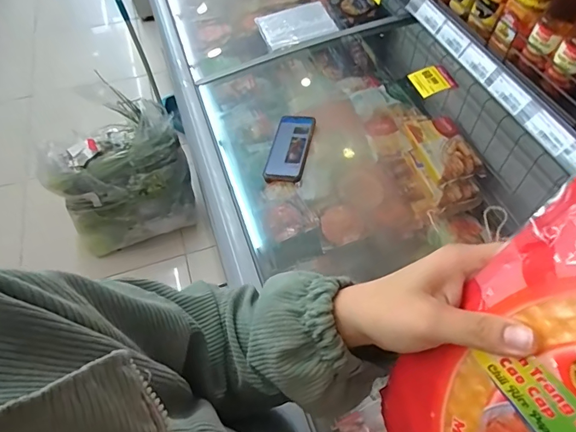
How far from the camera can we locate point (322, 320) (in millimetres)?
287

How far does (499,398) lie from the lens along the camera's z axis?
0.225 metres

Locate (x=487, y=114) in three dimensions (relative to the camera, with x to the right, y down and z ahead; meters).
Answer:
(0.563, -0.287, 1.114)

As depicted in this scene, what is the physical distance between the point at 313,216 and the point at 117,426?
97.4cm

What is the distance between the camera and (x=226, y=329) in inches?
13.98

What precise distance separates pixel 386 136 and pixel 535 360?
3.735ft

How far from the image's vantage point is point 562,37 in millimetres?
618

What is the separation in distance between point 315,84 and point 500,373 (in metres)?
1.379

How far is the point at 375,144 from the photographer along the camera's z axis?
127.1 cm

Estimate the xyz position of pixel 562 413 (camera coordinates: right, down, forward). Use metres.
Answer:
(0.134, 0.096, 0.201)

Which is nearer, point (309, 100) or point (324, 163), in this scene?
point (324, 163)

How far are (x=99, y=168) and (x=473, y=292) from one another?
5.057 feet

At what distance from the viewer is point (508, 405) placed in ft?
0.727

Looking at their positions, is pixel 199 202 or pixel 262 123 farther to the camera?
pixel 199 202

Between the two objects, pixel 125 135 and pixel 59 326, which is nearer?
pixel 59 326

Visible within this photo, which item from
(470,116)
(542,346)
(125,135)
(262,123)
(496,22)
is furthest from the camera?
(125,135)

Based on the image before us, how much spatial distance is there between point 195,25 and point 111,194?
29.07 inches

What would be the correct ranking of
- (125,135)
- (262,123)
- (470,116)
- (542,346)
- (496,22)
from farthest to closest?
(125,135)
(262,123)
(470,116)
(496,22)
(542,346)

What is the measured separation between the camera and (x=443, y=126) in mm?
1230

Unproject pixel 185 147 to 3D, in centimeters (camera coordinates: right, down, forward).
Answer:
(-51.8, -34.9, 207.3)

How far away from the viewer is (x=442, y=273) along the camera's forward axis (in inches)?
9.83

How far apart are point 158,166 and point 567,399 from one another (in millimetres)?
1496

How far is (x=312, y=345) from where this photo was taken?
294mm
